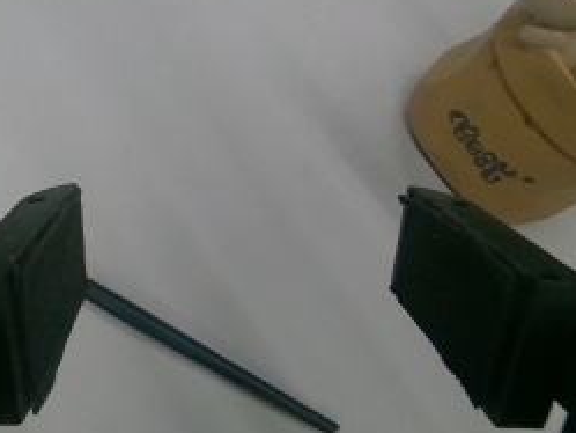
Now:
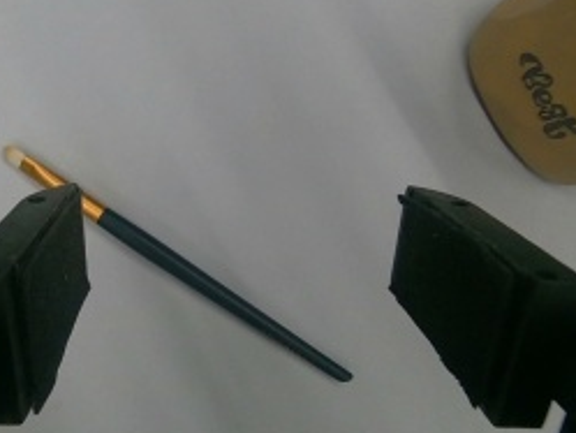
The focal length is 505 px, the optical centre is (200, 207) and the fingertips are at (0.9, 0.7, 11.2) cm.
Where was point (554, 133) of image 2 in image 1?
[490, 177]
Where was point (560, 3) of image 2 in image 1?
[472, 67]
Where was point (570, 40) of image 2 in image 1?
[485, 96]
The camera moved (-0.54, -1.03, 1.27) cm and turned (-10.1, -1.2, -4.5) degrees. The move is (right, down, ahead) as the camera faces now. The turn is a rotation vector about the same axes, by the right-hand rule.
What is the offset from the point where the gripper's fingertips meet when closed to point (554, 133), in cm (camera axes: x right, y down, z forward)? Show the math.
Same point in image 1: (490, 177)
Lens distortion: small
With the camera's turn undone = (490, 177) rotated by (10.1, 1.2, 4.5) degrees = (516, 109)
Shift in x = 516 − 554 = -38 px
Pixels from centre = 516 − 200 = 316 px
Depth = (focal length × move right − pixels from centre × move ahead) ÷ shift = (505 × (-0.54) − 316 × 1.27) ÷ (-38) = (-272.7 − 401.32) ÷ (-38) = -674.02 ÷ (-38) = 17.7 cm
Right of the camera = (x − centre x) × depth ÷ focal length = (554 − 200) × 17.7 ÷ 505 = 12.4 cm
Down from the camera = (y − centre y) × depth ÷ focal length = (133 − 207) × 17.7 ÷ 505 = -2.6 cm
Offset = (right, down, depth) − fingertips = (12.4, -2.6, 17.7) − (0.9, 0.7, 11.2) = (11.5, -3.3, 6.5) cm
Between the fingers? no
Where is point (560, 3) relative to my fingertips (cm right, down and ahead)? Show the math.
Same point in image 1: (472, 67)
Lens distortion: small
With the camera's turn undone = (472, 67) rotated by (10.1, 1.2, 4.5) degrees = (519, -13)
Shift in x = 519 − 560 = -41 px
Pixels from centre = 519 − 200 = 319 px
Depth = (focal length × move right − pixels from centre × move ahead) ÷ shift = (505 × (-0.54) − 319 × 1.27) ÷ (-41) = (-272.7 − 405.13) ÷ (-41) = -677.83 ÷ (-41) = 16.5 cm
Right of the camera ≈ 11.9 cm
Down from the camera ≈ -6.8 cm
Offset = (right, down, depth) − fingertips = (11.9, -6.8, 16.5) − (0.9, 0.7, 11.2) = (11.0, -7.5, 5.3) cm
Between the fingers? no
